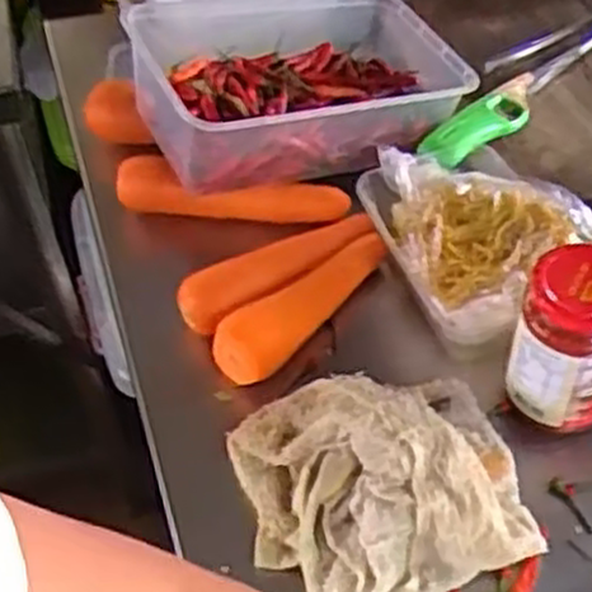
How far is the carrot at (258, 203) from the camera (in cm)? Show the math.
Opposite edges: (115, 179), (352, 204)
Real size ≈ 18.8 cm
Size in the image = sqrt((352 - 115)^2 + (204 - 179)^2) = 238 px
Focal length ≈ 960 px
Distance = focal length * real size / size in the image = 960 * 18.8 / 238 = 75.8 cm
